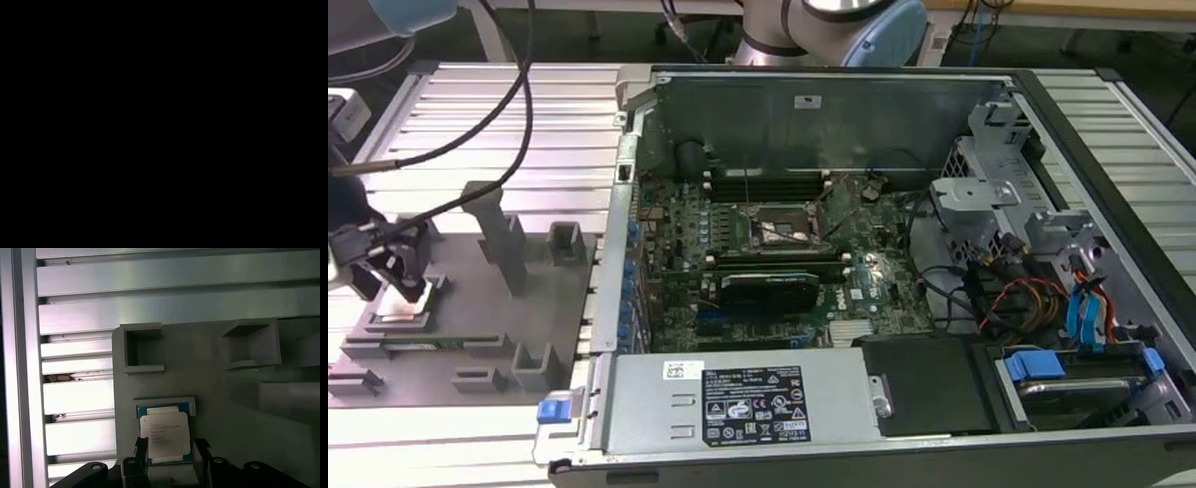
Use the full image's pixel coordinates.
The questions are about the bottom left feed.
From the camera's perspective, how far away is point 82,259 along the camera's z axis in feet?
0.668

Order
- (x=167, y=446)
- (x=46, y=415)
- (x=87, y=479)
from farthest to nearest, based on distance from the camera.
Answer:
1. (x=46, y=415)
2. (x=167, y=446)
3. (x=87, y=479)

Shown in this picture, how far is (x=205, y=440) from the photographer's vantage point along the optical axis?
0.139m

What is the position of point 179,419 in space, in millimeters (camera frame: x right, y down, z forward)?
(18, 44, 176)

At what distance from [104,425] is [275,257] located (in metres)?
0.247

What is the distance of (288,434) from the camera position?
0.193 metres

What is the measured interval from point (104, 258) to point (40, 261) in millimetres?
66

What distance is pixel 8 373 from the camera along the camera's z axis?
0.636 ft

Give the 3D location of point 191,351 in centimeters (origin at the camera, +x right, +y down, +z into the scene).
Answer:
(3.1, -1.9, 19.3)

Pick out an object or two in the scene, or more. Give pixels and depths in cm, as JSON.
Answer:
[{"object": "cpu", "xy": [164, 434], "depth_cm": 17.5}]

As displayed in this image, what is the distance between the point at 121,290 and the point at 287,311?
6.82 inches

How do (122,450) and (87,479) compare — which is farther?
(122,450)

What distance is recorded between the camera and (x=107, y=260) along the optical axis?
8.03 inches

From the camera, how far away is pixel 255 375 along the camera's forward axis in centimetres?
19.4

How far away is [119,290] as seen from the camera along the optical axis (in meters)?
0.200

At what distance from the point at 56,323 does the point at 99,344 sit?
4.8 cm

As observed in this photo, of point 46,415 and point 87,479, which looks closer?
point 87,479

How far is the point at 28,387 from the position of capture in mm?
195
